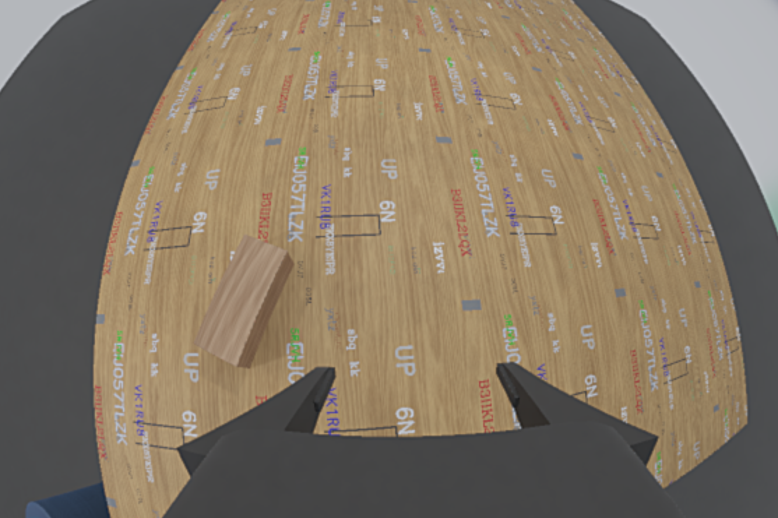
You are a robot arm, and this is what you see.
Can you tell me the distance from the gripper's fingers to pixel [252, 183] in inches? -> 10.9 inches
in gripper frame, up/down to pixel [587, 166] in inches? -> 5.2 inches up
Is pixel [587, 166] on the left or right of the gripper as seen in the photo? -> right
Looking at the image, does the block @ [245, 302] sit to the right of the end effector? -> no
